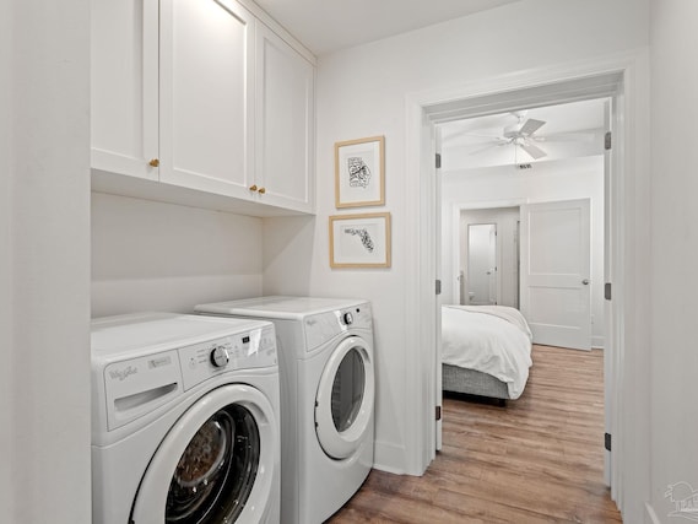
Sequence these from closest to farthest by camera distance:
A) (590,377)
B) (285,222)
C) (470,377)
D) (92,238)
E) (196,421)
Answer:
(196,421)
(92,238)
(285,222)
(470,377)
(590,377)

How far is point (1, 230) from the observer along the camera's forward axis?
459 millimetres

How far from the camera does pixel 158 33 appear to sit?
4.73 feet

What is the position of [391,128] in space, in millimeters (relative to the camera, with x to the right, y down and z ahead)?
(237, -744, 2214)

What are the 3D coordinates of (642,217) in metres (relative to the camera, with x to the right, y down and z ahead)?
(1.24, -0.19, 1.71)

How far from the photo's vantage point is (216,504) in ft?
4.23

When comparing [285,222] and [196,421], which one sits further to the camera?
[285,222]

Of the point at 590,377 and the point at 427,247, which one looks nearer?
the point at 427,247

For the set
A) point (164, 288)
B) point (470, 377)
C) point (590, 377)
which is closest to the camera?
point (164, 288)

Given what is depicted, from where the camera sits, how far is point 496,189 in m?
5.70

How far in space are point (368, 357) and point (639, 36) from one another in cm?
189

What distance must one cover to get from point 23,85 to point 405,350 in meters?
1.96

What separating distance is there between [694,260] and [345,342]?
1.29 meters

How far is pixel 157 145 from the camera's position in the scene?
144 cm

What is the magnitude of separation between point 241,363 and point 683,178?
61.4 inches

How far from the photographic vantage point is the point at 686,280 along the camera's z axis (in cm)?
128

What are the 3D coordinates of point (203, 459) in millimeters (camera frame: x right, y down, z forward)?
(-459, 620, 1238)

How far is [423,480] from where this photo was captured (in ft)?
6.87

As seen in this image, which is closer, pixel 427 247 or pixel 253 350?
pixel 253 350

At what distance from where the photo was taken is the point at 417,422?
2157 mm

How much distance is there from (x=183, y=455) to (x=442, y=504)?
4.27 feet

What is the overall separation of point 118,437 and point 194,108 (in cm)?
124

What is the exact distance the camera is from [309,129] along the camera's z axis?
2359mm
